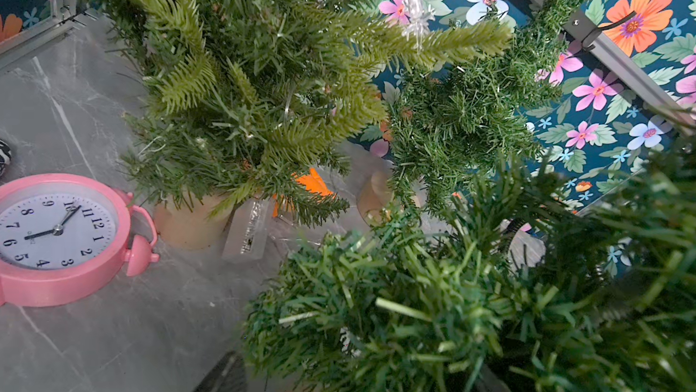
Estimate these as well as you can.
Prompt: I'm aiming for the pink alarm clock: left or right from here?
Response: left

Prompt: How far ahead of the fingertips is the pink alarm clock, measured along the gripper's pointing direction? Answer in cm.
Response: 16.9 cm

